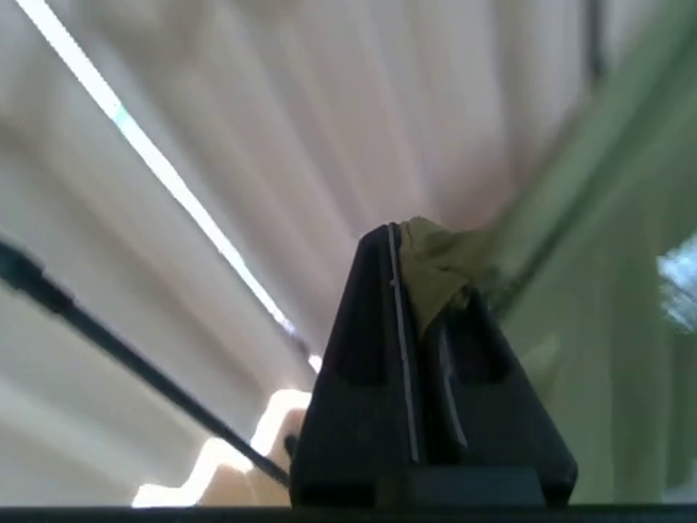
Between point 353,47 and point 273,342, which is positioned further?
point 273,342

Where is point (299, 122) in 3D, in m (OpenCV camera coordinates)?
(-0.087, -0.245, 0.833)

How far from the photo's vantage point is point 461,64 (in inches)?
36.59

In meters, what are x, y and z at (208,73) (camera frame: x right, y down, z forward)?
(-0.213, -0.286, 0.719)

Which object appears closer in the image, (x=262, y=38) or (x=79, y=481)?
(x=262, y=38)

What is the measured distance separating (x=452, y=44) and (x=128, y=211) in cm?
66.0

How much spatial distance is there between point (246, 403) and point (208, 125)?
0.659 meters

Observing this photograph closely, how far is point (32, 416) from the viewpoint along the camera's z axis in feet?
2.927

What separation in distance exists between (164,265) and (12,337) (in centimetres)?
26.4

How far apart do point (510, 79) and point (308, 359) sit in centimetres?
79.5

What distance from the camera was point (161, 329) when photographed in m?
0.893

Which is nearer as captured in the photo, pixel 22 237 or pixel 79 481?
pixel 22 237

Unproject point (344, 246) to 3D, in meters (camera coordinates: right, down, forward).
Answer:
(-0.009, -0.034, 1.035)

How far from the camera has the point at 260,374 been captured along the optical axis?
3.640 ft

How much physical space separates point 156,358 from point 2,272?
1.785 ft

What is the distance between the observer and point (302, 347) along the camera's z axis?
112.9cm

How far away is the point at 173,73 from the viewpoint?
0.695 m

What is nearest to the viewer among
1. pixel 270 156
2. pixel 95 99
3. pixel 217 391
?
pixel 95 99

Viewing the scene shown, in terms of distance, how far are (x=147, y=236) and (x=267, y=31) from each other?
15.22 inches

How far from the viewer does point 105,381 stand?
0.923 metres

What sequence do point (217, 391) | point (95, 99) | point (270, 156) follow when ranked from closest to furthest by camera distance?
point (95, 99) → point (270, 156) → point (217, 391)

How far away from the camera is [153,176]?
762mm

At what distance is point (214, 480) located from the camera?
117.9 centimetres
